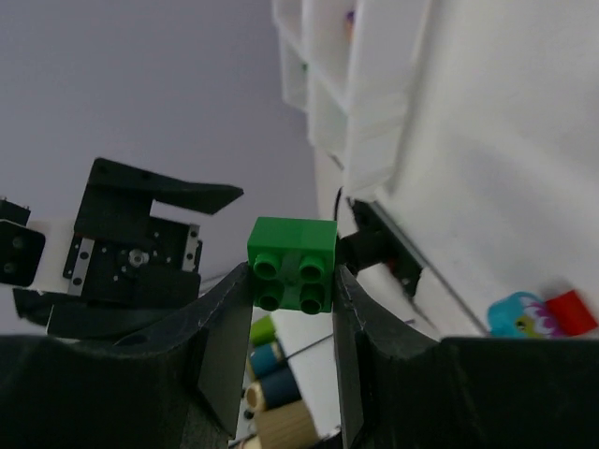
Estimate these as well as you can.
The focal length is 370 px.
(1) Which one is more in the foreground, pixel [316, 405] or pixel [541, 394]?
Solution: pixel [541, 394]
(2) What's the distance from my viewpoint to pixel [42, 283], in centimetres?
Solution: 26.5
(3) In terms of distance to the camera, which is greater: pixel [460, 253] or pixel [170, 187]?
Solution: pixel [460, 253]
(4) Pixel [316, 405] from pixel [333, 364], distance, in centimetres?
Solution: 26.4
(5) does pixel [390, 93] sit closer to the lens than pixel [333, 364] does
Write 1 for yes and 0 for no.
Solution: 1
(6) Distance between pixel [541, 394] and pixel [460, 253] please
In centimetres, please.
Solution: 43.1
